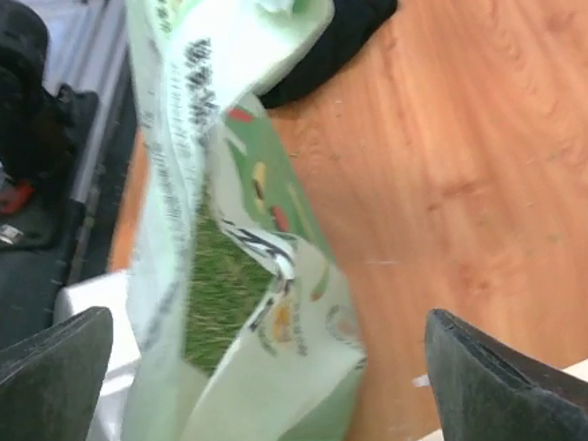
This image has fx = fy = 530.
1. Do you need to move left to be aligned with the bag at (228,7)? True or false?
true
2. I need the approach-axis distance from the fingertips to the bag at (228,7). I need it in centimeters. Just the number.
10.3
